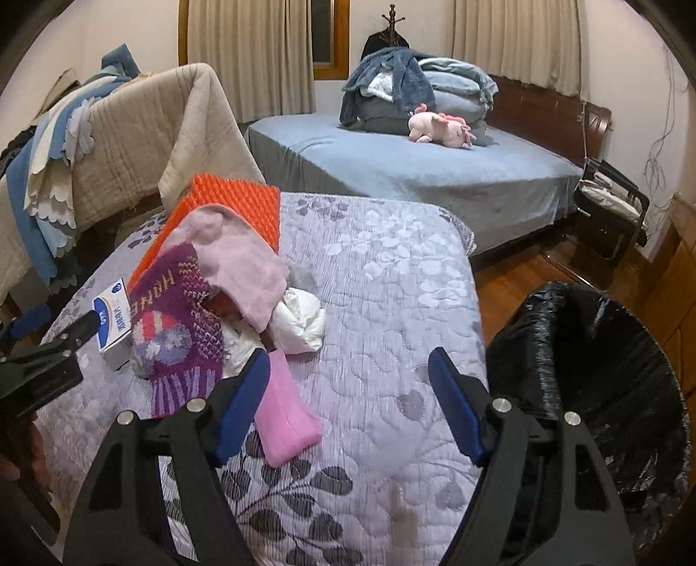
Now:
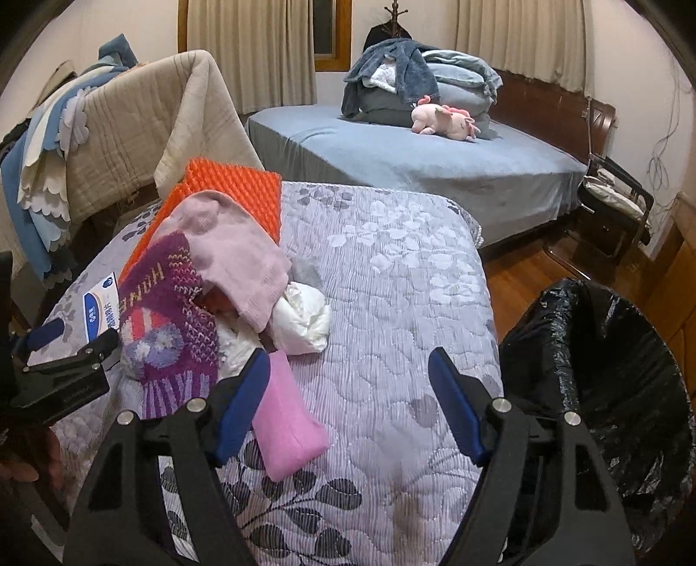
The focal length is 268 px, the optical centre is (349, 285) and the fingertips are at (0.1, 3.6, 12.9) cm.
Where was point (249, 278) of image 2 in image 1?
[251, 284]
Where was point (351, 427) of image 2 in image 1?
[344, 419]
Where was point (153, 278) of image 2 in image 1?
[164, 284]
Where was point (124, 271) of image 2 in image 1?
[134, 277]
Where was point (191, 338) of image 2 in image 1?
[199, 337]
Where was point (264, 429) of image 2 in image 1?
[263, 421]
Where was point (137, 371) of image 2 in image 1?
[148, 368]
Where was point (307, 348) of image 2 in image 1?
[303, 347]
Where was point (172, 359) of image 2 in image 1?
[181, 357]
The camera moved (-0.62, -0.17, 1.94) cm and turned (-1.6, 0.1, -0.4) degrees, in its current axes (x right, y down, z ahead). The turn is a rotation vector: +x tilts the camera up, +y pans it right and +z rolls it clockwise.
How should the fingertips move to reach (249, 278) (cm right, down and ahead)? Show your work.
Same point in image 1: (251, 284)
Lens distortion: small
Without the rotation = (251, 284) rotated by (1.6, -0.1, 0.4) degrees = (250, 276)
Disparity in y = 276 - 278 = -2 px, too small to triangulate
Estimated depth: about 16.3 cm
Right of the camera: about -6.4 cm
Down from the camera: about -0.4 cm
Offset = (right, down, depth) - fingertips = (-6.4, -0.4, 16.3) - (0.1, 3.6, 12.9) = (-6.5, -4.0, 3.4) cm
Between the fingers? no
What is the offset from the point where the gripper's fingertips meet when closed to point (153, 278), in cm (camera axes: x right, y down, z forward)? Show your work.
Same point in image 1: (164, 284)
Lens distortion: too large to triangulate
Estimated depth: about 14.4 cm
Right of the camera: about -13.2 cm
Down from the camera: about -0.5 cm
Offset = (right, down, depth) - fingertips = (-13.2, -0.5, 14.4) - (0.1, 3.6, 12.9) = (-13.3, -4.1, 1.5) cm
Between the fingers? no
